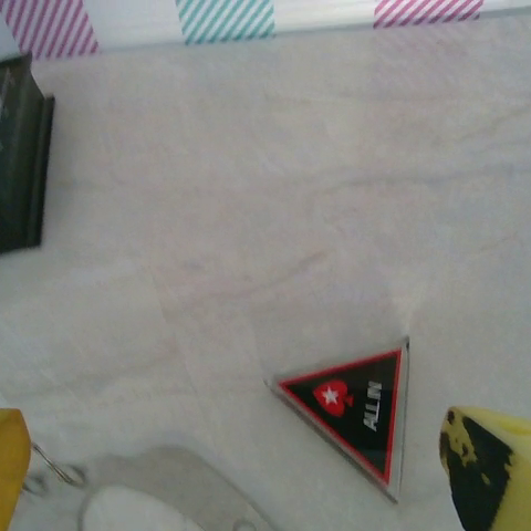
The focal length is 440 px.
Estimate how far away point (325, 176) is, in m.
0.28
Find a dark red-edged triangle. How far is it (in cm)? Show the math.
Position in the image: (354, 404)
Edges: (340, 364), (375, 482)
Apparent span = √((375 - 340)² + (482 - 364)²) = 123 px
True span ≈ 4.9 cm
Distance = focal length · true span / apparent span = 440 · 4.9 / 123 = 17.5 cm
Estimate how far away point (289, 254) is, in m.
0.25
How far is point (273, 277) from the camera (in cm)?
24.0
